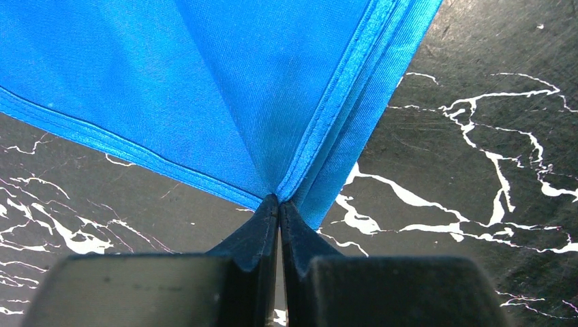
Input: Can you tell how far the spot at pixel column 397, row 242 is from the camera? Answer in a sentence.
Output: The z-distance from the camera to the spot at pixel column 397, row 242 is 6.4 inches.
Input: Quick one: the spot at pixel column 427, row 62 or the spot at pixel column 145, row 95, which is farther out from the camera? Answer in a sentence.
Output: For the spot at pixel column 145, row 95 versus the spot at pixel column 427, row 62, the deeper object is the spot at pixel column 145, row 95.
Input: How far apart, point to point, are the spot at pixel column 97, row 183 and the spot at pixel column 427, row 62? Answer in a sentence.
Output: As the crow flies, the spot at pixel column 97, row 183 to the spot at pixel column 427, row 62 is 7.4 inches.
Input: Guess how far the spot at pixel column 482, row 159 is from the lens. Answer in a sentence.
Output: The z-distance from the camera to the spot at pixel column 482, row 159 is 5.1 inches.
Input: Distance of the spot at pixel column 553, row 251 from the lens? Answer in a sentence.
Output: The camera depth at the spot at pixel column 553, row 251 is 5.8 inches.
Input: How far back from the lens is the spot at pixel column 16, row 58? Answer in a sentence.
Output: From the lens, the spot at pixel column 16, row 58 is about 5.6 inches away.
Input: the depth at the spot at pixel column 97, row 183? Answer in a sentence.
Output: From the viewpoint of this photo, the spot at pixel column 97, row 183 is 7.0 inches away.
Input: Estimate how far the spot at pixel column 482, row 159 lies from the spot at pixel column 553, row 251 in the physical scene. Answer in a sentence.
Output: The distance from the spot at pixel column 553, row 251 to the spot at pixel column 482, row 159 is 2.7 inches.
